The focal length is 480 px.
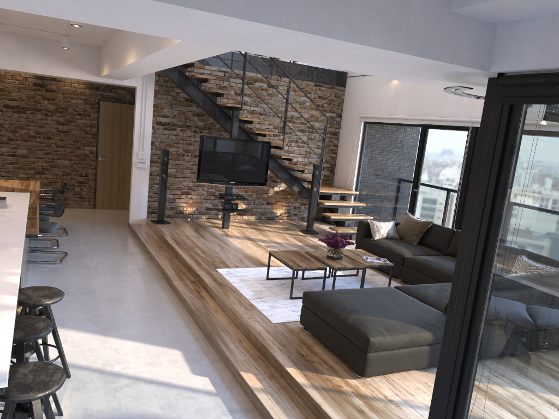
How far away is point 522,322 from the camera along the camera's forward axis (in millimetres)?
1993

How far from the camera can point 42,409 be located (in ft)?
7.81

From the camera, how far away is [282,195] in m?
9.34

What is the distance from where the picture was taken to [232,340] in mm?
4182

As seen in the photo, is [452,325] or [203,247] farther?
[203,247]

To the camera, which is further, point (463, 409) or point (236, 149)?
point (236, 149)

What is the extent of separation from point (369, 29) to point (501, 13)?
0.51 m

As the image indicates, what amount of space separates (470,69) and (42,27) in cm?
584

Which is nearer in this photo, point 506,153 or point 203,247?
point 506,153

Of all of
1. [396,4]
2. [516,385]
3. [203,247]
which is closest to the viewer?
[396,4]

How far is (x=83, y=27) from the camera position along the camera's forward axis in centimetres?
573

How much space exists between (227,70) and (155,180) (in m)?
2.25

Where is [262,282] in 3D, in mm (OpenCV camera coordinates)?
(-189, 748, 5489)

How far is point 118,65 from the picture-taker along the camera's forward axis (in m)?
5.64

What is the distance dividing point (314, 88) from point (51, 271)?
5.71 m

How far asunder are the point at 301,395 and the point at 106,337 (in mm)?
1864

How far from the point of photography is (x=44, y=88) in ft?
28.8

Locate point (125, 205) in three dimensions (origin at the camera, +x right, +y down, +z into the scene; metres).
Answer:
(-3.13, -0.22, 9.81)

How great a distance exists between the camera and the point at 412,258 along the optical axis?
596 cm

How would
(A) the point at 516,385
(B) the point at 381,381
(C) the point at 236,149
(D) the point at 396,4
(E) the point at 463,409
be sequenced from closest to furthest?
(D) the point at 396,4 → (A) the point at 516,385 → (E) the point at 463,409 → (B) the point at 381,381 → (C) the point at 236,149

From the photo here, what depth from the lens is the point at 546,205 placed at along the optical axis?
191 cm

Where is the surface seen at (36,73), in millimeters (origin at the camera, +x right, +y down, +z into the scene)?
(-3594, -2123, 7152)

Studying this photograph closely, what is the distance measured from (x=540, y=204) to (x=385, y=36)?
3.00ft
